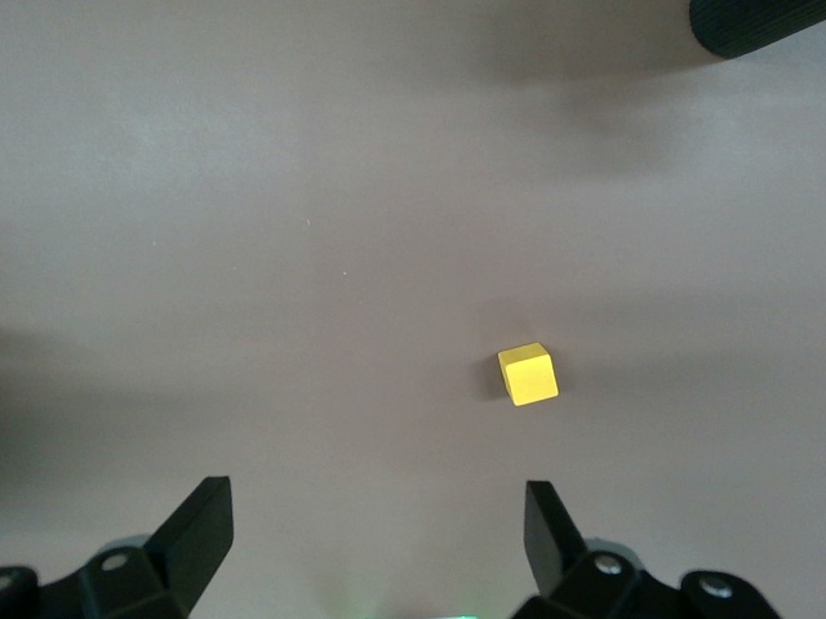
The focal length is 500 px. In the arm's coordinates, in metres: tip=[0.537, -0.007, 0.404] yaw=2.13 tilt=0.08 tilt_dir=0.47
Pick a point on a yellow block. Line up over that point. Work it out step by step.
Yellow block: at (525, 366)
Where the gripper would land: (405, 296)
Offset right in the picture ≈ 0.127 m
Offset up in the picture ≈ -0.069 m
Picture right, in the arm's axes = (cos(yaw), sin(yaw)) = (cos(2.13), sin(2.13)) = (-0.531, 0.848)
Picture up, in the arm's axes = (-sin(yaw), cos(yaw)) = (-0.848, -0.531)
Move = offset right × picture right + offset up × picture up = 0.127 × (-0.531, 0.848) + (-0.069) × (-0.848, -0.531) = (-0.009, 0.144) m
Goal = tip + move = (0.537, -0.007) + (-0.009, 0.144) = (0.528, 0.137) m
Distance to move = √((-0.009)² + 0.144²) = 0.144 m
Lined up to begin with (within 0.02 m)? 0.144 ≥ 0.02, so no
